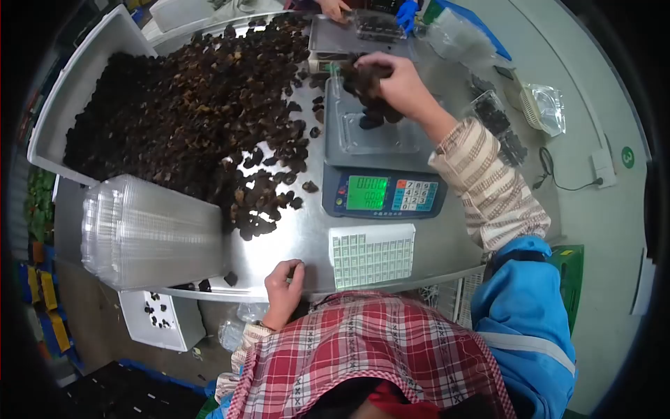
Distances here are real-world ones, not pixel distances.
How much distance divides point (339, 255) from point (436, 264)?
0.475 meters

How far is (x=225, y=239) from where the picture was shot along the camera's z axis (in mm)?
510

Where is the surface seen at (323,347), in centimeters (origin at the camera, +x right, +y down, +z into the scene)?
(-1.1, 14.2, 18.8)

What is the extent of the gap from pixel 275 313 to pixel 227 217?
27.5 centimetres

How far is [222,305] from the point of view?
114.2 centimetres

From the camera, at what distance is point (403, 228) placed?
0.511m

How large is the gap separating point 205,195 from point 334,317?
40.7cm

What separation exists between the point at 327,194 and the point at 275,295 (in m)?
0.251

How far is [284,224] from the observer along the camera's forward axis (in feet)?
4.536

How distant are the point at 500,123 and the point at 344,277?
82.6 centimetres

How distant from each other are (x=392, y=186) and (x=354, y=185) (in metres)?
0.091

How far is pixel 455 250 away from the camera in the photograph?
750mm

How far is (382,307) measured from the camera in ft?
0.830

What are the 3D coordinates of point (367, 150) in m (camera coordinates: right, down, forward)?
(0.072, -0.127, 0.443)

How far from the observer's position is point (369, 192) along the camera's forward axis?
1.631 ft

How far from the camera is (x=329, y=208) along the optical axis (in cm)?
51.2

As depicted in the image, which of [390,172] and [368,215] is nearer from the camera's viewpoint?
[390,172]

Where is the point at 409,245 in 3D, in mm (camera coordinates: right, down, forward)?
(195, 92, 526)

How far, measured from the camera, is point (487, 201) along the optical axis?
222mm

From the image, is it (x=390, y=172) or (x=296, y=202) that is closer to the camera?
(x=390, y=172)
